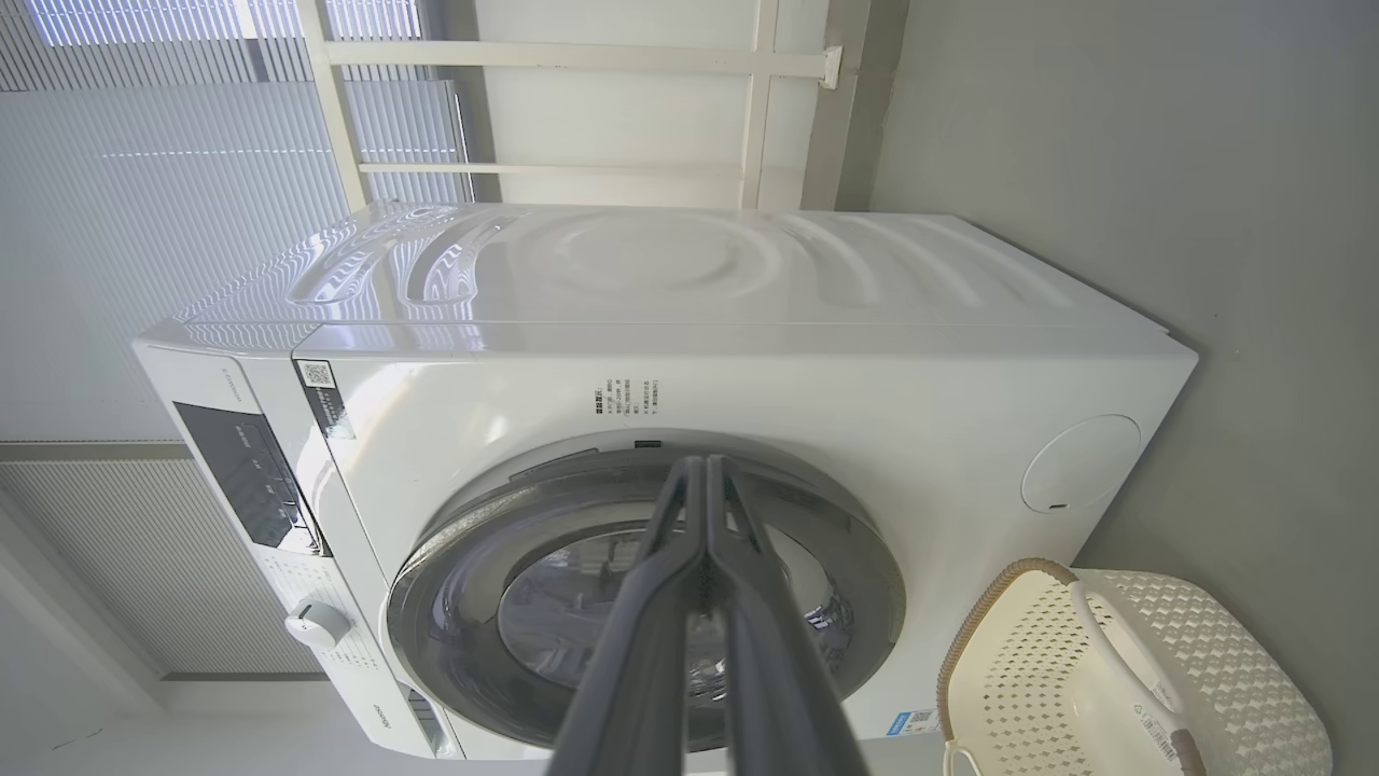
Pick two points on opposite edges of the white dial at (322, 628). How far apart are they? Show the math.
Actual size ≈ 5.2 cm
Edges: (293, 609), (339, 640)
Apparent size = sqrt((339 - 293)^2 + (640 - 609)^2) = 55 px
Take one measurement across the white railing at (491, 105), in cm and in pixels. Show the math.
Actual size ≈ 74.5 cm
Edges: (321, 105), (767, 105)
Apparent size = 767 - 321 = 446 px
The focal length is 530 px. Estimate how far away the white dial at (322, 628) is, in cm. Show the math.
Distance = focal length * actual size / apparent size = 530 * 5.2 / 55 = 50.1 cm
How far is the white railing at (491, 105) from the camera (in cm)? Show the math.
Distance = focal length * actual size / apparent size = 530 * 74.5 / 446 = 88.5 cm
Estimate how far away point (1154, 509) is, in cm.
43.1
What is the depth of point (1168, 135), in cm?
40.9
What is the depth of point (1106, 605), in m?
0.350
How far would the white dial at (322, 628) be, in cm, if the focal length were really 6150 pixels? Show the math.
Distance = focal length * actual size / apparent size = 6150 * 5.2 / 55 = 581.5 cm
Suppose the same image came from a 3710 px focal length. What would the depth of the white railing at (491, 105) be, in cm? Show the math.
Distance = focal length * actual size / apparent size = 3710 * 74.5 / 446 = 619.7 cm
